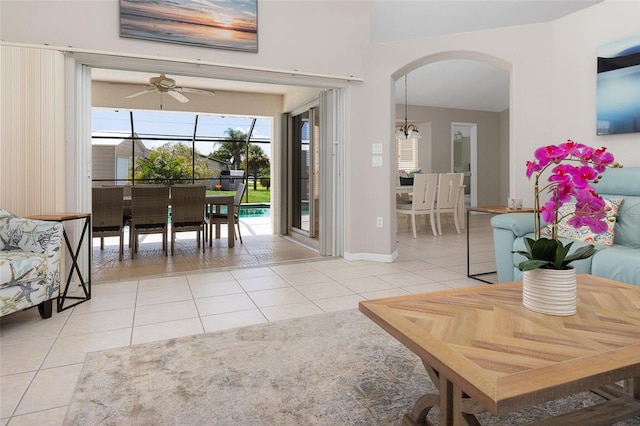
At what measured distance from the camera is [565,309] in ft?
4.77

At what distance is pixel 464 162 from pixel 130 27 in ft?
27.8

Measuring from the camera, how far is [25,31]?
3232 millimetres

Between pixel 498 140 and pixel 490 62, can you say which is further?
pixel 498 140

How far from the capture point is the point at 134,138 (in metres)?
9.34

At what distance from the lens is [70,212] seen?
11.2 ft

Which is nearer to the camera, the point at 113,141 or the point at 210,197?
the point at 210,197

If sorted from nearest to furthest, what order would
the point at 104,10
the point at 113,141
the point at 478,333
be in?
the point at 478,333, the point at 104,10, the point at 113,141

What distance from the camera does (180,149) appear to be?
10.4 metres

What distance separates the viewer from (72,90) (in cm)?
340

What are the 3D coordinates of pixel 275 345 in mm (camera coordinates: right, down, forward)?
(-252, 750, 2293)

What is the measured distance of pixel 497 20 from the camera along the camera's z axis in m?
5.36

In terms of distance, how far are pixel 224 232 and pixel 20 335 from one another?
15.9 ft

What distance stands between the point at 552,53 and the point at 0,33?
480cm

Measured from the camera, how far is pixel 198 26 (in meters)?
3.81

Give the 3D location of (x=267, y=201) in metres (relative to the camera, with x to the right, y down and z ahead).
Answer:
(-1.49, -0.33, 11.51)

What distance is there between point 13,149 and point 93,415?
2417 mm

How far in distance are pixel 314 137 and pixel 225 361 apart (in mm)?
4284

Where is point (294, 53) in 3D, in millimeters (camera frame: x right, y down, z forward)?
(-267, -1667, 4234)

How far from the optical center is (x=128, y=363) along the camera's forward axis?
2088 millimetres

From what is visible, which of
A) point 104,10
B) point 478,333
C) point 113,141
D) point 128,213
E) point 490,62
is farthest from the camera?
point 113,141

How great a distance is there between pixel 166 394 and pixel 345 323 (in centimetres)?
120

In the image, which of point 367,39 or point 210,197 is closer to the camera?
point 367,39
